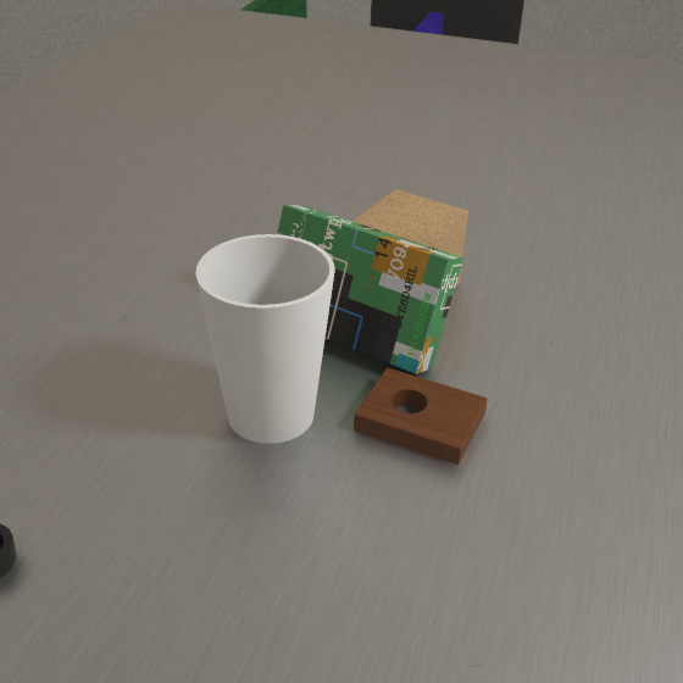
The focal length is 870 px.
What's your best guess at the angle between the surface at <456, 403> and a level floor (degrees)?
0

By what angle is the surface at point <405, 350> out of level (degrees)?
66

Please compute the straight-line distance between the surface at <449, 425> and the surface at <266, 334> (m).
0.13

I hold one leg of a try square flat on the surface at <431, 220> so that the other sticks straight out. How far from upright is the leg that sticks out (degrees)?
0

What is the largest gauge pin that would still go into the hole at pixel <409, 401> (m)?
0.02

